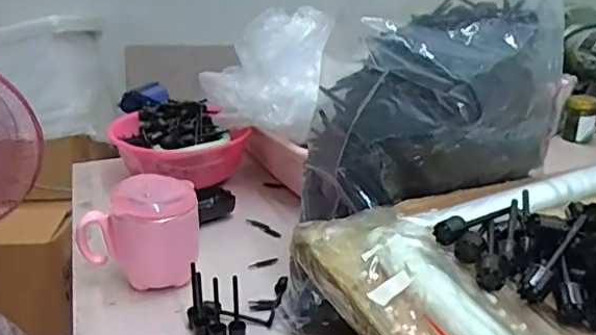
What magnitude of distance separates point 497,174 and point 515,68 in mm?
84

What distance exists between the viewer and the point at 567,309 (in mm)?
288

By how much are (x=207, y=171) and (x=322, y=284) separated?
40.5cm

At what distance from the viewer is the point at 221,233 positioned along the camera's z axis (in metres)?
0.667

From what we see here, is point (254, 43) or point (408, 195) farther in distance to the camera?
point (254, 43)

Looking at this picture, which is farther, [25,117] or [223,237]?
[25,117]

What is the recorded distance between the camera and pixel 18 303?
1476 mm

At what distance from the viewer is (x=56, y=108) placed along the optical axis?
5.108ft

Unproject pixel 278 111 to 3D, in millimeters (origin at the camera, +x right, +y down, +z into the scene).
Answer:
(-23, -66, 687)

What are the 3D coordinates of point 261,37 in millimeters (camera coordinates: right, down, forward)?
(-45, -157, 702)

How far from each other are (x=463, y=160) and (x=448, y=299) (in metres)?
0.171

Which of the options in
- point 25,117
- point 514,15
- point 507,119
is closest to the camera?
point 507,119

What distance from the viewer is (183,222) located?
0.538 meters

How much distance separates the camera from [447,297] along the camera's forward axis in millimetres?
295

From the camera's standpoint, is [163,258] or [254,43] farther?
[254,43]

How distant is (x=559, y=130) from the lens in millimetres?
937

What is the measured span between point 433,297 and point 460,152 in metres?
0.167

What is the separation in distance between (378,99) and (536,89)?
115 millimetres

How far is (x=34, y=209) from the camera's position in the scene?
1.441 metres

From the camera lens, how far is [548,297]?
299 millimetres

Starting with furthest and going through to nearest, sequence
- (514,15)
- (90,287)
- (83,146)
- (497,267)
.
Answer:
(83,146), (90,287), (514,15), (497,267)

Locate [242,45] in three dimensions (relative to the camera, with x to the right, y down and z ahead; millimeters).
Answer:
(-71, -155, 734)

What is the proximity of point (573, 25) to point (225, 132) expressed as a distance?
68.7 centimetres
